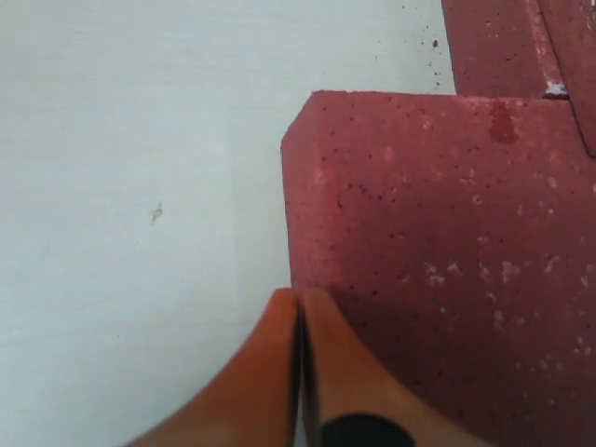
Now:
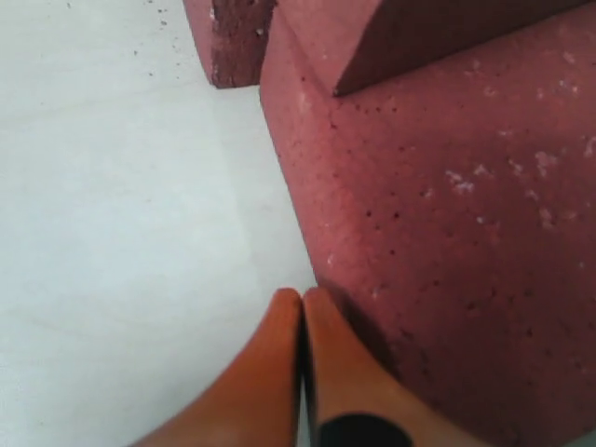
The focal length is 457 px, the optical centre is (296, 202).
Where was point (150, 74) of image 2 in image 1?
hidden
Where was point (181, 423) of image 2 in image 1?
on the gripper
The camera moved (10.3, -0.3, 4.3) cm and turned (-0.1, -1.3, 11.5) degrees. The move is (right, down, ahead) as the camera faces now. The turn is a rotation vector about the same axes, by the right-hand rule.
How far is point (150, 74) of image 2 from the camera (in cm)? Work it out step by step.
Same point in image 1: hidden, so can't triangulate
Depth by eye ≈ 15.7 cm
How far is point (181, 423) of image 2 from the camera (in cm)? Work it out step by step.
Same point in image 1: it moves with the camera, so can't triangulate
Depth by eye ≈ 6.3 cm
